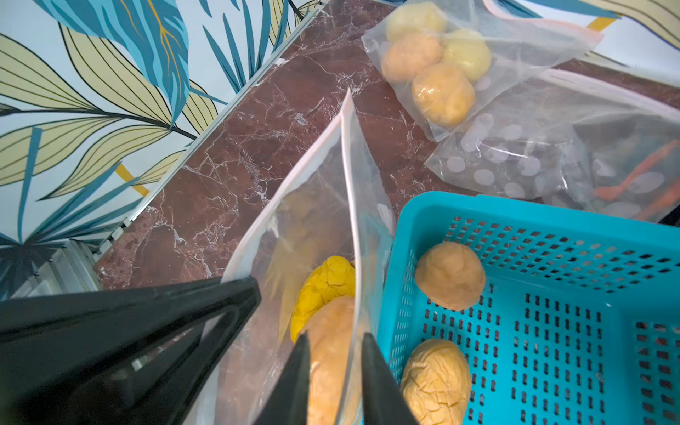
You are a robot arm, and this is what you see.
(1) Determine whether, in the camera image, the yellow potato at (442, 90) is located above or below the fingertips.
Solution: above
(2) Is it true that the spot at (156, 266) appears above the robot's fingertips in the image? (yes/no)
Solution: yes
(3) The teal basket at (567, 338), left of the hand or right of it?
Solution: right
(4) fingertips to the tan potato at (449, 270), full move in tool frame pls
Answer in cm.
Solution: 10.5 to the right, then 5.7 down, then 11.2 forward
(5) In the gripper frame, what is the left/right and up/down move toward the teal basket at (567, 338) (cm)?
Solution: 24.5 to the right, then 13.8 down
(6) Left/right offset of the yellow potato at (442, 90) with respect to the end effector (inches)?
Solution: 5.6 to the right
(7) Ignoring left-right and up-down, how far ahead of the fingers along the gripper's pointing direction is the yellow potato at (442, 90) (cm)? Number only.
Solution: 28.8
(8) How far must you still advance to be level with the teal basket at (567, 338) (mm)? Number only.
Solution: 107
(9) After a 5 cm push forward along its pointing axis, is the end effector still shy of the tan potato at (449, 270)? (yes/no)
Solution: yes
